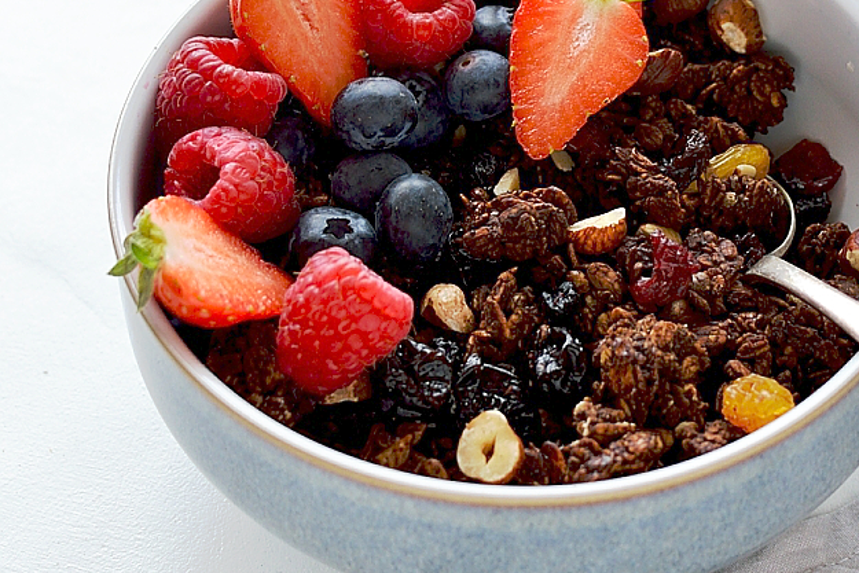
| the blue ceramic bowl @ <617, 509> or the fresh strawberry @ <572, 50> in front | The blue ceramic bowl. |
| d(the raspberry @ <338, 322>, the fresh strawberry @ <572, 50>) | 0.08 meters. |
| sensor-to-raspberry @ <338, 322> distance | 0.46 meters. |
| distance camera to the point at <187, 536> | 0.50 meters. |
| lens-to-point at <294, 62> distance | 0.51 meters. |
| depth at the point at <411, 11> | 0.52 meters. |
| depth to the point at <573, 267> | 0.49 meters. |
